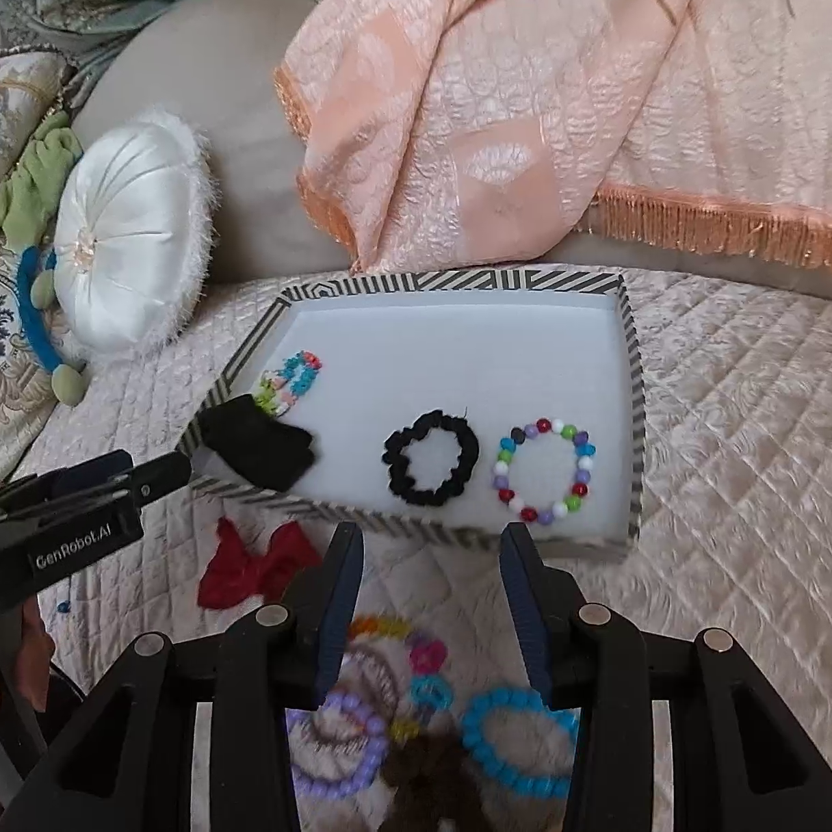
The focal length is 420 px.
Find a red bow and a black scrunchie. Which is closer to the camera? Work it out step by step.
Red bow: pixel (236, 574), depth ≈ 23.8 cm
Black scrunchie: pixel (404, 484), depth ≈ 26.4 cm
Depths: 23.8 < 26.4
Answer: red bow
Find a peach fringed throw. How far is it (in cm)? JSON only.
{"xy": [525, 85], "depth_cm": 27.5}
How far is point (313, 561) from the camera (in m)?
0.226
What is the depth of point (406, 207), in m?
0.401
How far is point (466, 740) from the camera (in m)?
0.160
